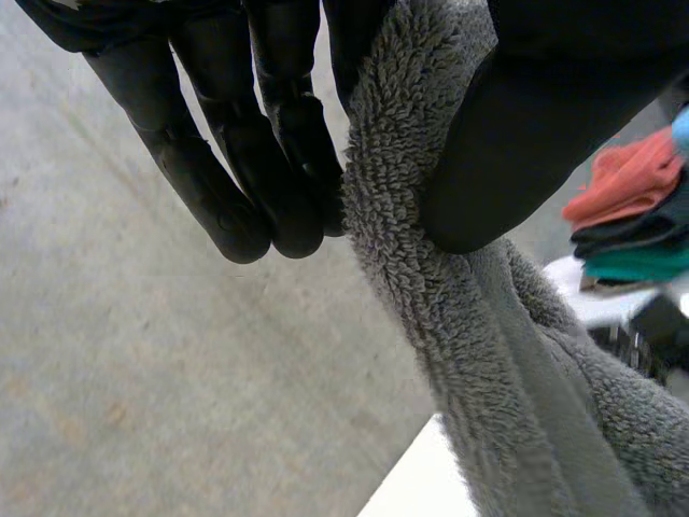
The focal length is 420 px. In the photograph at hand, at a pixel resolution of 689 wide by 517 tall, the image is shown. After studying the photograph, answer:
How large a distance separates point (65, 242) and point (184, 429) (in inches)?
13.70

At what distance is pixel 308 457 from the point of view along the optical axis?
2.441 ft

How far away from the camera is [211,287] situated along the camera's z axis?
0.734m

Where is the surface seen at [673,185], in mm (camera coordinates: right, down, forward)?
(493, -115, 630)

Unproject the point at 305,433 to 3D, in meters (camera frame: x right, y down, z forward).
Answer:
(-0.072, 0.305, 0.750)

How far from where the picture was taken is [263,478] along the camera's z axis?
2.316ft

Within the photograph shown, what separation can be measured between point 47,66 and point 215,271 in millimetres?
420

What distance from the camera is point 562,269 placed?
961mm

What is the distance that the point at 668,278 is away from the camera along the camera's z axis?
0.655 m

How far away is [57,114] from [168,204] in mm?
213

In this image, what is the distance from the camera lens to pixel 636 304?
657 mm

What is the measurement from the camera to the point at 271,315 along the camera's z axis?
0.768 meters

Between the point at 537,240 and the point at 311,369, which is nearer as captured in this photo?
the point at 311,369

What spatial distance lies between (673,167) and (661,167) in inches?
0.62

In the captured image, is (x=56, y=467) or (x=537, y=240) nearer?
(x=56, y=467)

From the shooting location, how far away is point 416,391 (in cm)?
85.4

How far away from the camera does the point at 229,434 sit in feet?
2.297

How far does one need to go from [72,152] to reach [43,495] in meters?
0.511

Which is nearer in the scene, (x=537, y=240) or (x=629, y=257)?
(x=629, y=257)

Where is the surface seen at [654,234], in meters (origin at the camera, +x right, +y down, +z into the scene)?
(0.469, -0.042, 0.636)

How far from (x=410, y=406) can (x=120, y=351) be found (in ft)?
1.768
